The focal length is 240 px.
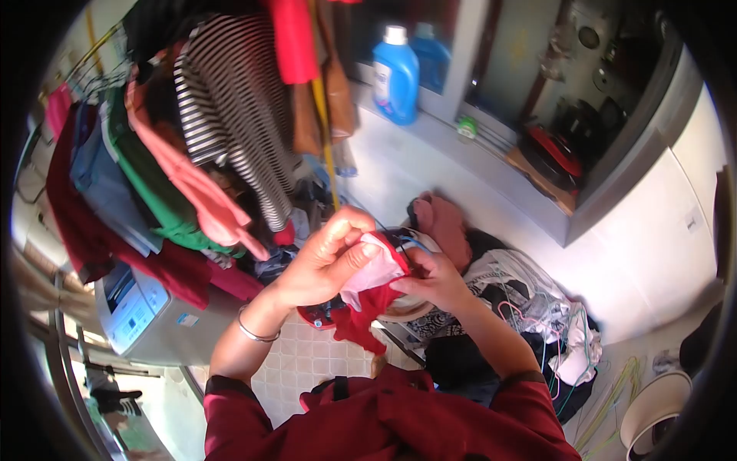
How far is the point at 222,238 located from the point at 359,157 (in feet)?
2.194

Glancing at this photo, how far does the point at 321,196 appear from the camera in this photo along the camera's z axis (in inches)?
50.24

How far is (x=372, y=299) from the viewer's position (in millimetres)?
293

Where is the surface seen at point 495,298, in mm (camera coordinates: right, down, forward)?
(325, 195, 543)

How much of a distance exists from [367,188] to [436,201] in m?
0.464

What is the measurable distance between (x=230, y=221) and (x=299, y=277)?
32.0cm

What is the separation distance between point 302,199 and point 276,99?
84.4 centimetres

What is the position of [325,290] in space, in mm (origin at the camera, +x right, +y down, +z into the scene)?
(-42, 59, 206)

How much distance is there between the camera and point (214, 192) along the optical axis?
0.354 metres

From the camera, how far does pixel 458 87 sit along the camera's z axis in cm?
56.4

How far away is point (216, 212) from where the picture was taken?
38.2cm

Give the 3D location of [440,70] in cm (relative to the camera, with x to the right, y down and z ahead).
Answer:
(22.6, -51.3, 64.3)

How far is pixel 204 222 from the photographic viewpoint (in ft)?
1.295

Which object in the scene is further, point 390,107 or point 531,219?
point 390,107

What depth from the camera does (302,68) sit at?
0.431 meters

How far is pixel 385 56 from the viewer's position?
0.534 m

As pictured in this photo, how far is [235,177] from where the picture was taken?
43.3 cm

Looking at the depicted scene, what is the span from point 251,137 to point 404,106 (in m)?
0.427

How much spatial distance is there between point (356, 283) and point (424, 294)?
0.316 ft
